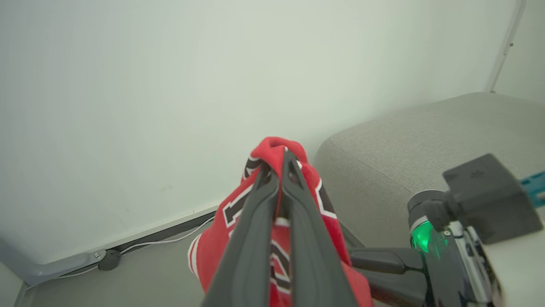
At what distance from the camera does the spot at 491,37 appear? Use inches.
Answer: Close to 40.8 inches.
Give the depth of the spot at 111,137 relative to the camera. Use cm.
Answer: The depth is 46.0 centimetres.
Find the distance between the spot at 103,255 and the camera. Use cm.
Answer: 53.5 centimetres or so.
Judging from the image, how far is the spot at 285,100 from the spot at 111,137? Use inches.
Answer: Looks like 18.2 inches.
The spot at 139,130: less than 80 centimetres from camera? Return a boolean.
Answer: True
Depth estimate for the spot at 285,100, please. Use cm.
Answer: About 64.9 centimetres.
